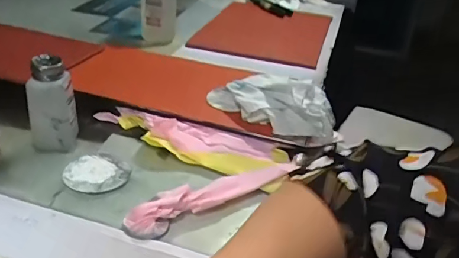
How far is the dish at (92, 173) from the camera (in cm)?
58.0
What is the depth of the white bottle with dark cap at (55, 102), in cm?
59.7
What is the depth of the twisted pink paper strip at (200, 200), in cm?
54.7
